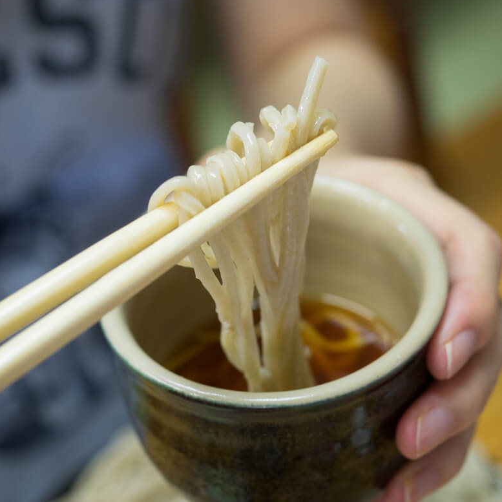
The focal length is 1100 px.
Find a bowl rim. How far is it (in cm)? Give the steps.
Location: (328, 388)
Edge pixels: (159, 386), (444, 269)
Apparent size = sqrt((444 - 159)^2 + (386 - 269)^2) = 308 px
Real size ≈ 7.5 cm
Distance = focal length * real size / apparent size = 1100 * 7.5 / 308 = 26.8 cm
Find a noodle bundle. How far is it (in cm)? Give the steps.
Location: (258, 241)
Edge pixels: (253, 389), (262, 108)
Apparent size = sqrt((262 - 253)^2 + (389 - 108)^2) = 281 px
Real size ≈ 7.2 cm
Distance = focal length * real size / apparent size = 1100 * 7.2 / 281 = 28.2 cm
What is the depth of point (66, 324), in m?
0.232
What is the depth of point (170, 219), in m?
0.258
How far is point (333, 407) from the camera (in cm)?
25.3
